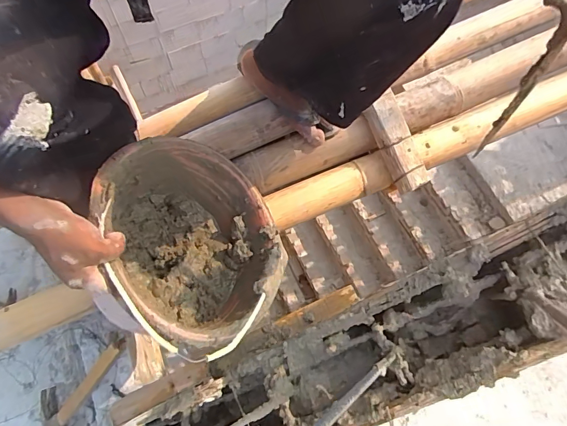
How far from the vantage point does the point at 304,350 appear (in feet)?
1.70

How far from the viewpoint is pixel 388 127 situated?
74.3cm

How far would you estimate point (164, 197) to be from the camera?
66.0 centimetres

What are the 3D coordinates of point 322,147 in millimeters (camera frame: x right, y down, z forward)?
(74, -126, 771)

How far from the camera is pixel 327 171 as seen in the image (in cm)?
77.8

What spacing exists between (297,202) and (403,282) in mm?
321

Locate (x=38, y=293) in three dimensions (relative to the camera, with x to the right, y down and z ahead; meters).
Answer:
(-0.532, 0.174, 0.857)

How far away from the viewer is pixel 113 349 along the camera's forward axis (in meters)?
0.69

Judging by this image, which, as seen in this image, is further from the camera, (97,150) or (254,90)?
(254,90)

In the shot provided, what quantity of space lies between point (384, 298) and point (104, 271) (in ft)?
1.05

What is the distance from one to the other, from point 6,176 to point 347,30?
37.2cm

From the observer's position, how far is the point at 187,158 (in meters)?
0.62

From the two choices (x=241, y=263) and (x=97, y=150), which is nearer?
(x=97, y=150)

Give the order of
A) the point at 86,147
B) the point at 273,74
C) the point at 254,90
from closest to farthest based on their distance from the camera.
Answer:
the point at 86,147, the point at 273,74, the point at 254,90

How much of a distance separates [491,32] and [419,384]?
27.70 inches

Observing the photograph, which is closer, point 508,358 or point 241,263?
point 508,358

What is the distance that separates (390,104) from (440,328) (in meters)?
0.42

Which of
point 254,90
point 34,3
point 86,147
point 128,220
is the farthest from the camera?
point 254,90

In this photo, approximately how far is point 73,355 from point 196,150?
0.53 m

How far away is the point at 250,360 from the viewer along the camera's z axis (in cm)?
54.1

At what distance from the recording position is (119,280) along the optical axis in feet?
1.42

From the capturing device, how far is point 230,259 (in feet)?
2.09

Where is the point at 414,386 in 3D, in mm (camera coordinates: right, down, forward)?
(149, 198, 463)
